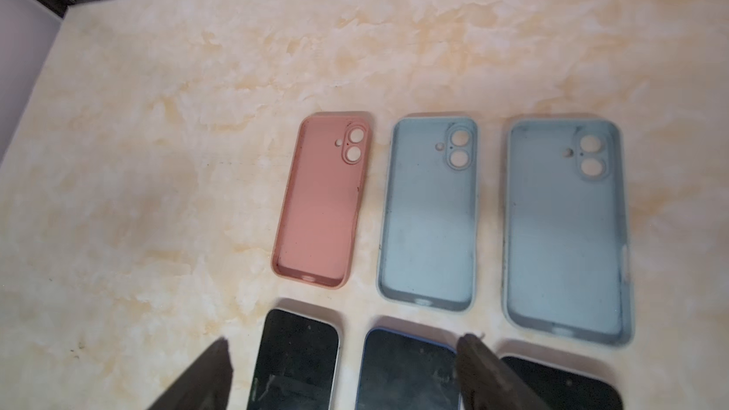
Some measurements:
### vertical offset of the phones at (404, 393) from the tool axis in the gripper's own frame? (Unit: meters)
Down 0.133 meters.

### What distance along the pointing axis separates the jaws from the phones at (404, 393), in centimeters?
6.7 centimeters.

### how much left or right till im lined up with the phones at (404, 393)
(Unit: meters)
Right 0.042 meters.

